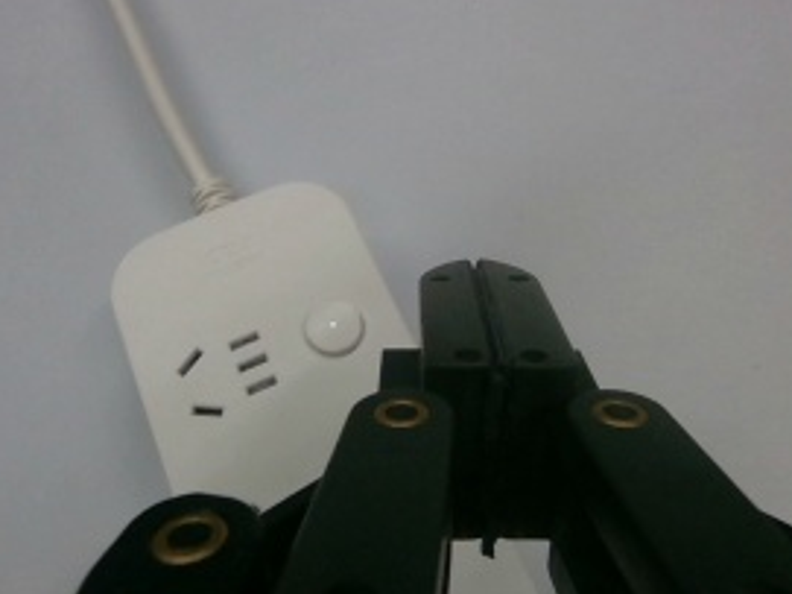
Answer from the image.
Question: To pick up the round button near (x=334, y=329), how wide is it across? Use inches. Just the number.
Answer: 0.6

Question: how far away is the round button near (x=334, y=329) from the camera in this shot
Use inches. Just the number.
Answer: 6.5

